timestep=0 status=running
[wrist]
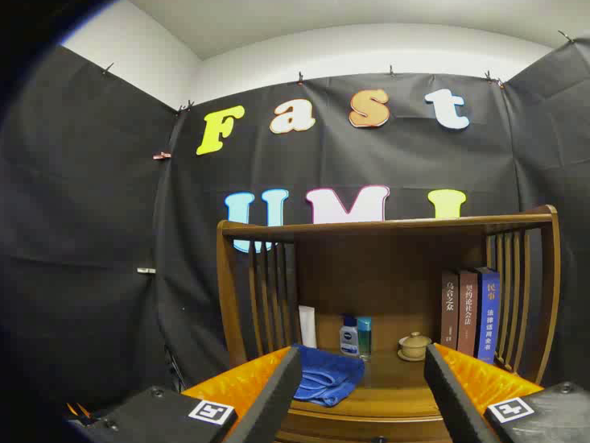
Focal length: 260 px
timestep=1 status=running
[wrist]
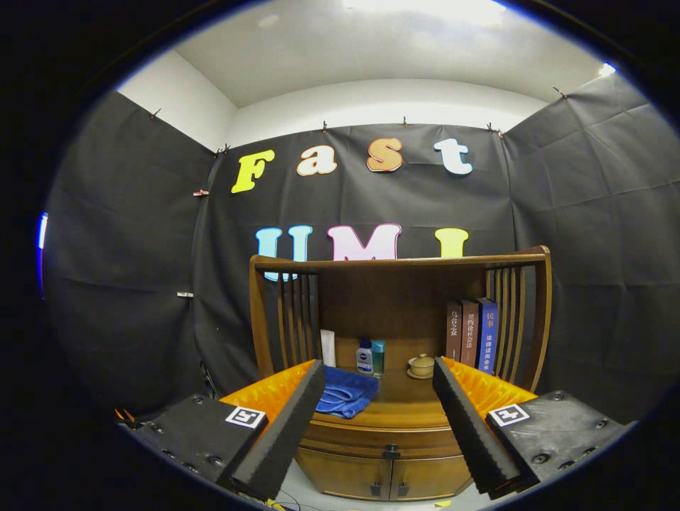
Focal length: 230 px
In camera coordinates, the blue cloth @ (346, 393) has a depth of 41.4 cm.
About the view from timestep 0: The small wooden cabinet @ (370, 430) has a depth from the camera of 29.3 cm.
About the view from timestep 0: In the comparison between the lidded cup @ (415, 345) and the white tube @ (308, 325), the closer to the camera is the lidded cup.
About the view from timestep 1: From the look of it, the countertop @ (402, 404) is 41.7 cm from the camera.
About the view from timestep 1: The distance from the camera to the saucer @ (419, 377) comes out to 53.1 cm.
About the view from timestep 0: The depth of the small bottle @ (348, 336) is 61.5 cm.
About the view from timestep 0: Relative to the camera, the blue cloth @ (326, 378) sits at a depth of 41.1 cm.
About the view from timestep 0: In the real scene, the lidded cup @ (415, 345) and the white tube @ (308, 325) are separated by 27.9 cm, point to point.
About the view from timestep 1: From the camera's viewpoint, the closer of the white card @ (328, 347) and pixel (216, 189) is the white card @ (328, 347).
